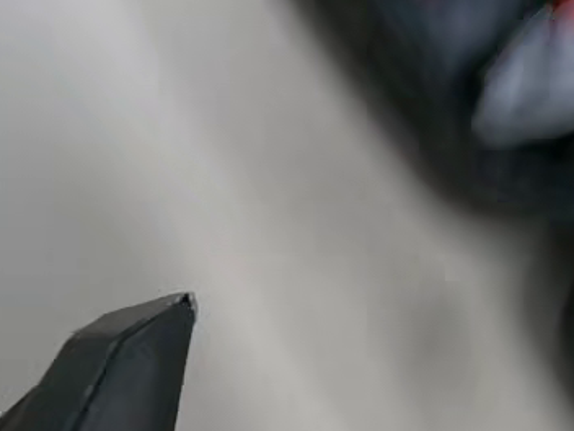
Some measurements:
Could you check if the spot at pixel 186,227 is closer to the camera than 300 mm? Yes
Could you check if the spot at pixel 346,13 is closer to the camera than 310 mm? Yes
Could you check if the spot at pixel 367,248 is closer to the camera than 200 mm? Yes
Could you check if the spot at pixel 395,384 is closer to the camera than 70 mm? No
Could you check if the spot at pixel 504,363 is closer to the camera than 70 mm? No
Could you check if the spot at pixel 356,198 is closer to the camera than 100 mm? No
